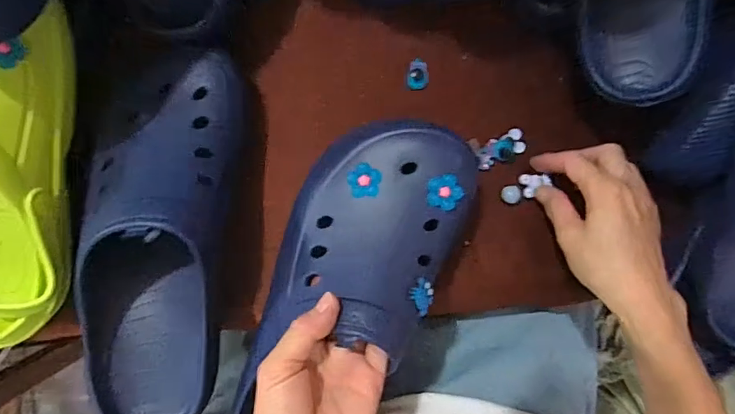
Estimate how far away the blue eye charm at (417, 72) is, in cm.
43.2
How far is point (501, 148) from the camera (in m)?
0.419
